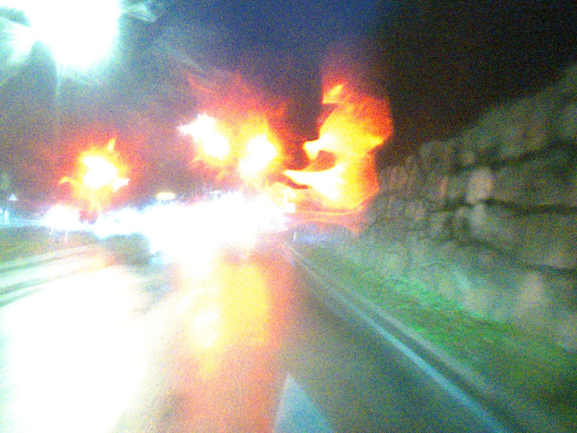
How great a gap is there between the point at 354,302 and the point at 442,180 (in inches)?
109

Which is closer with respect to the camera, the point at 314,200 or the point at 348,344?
the point at 348,344

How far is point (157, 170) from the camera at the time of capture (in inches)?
2168

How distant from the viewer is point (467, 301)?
9.49 metres

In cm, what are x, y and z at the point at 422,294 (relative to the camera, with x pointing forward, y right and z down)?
(1113, 234, 131)

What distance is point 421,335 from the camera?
8374mm

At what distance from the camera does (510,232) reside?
8.36 meters

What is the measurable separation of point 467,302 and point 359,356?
9.44 ft

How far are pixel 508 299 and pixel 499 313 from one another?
29 cm

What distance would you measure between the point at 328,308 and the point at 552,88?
522 cm

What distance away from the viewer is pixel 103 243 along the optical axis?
29.2m

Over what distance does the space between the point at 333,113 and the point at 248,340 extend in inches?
1164

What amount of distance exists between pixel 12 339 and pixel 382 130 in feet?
81.0

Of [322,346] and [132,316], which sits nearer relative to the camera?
[322,346]

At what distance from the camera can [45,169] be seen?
63.1 metres

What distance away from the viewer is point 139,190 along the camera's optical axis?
54.9 m

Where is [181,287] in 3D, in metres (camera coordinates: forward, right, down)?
(13.66, -2.33, 1.47)

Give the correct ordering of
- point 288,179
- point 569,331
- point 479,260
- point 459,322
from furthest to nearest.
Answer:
point 288,179 → point 479,260 → point 459,322 → point 569,331

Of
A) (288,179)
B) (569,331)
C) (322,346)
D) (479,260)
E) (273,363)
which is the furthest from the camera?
(288,179)

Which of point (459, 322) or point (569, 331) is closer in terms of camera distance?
point (569, 331)

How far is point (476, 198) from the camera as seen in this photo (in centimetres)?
976

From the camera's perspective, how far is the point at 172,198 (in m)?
55.4

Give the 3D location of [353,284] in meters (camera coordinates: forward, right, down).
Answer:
(14.00, 1.44, 1.44)
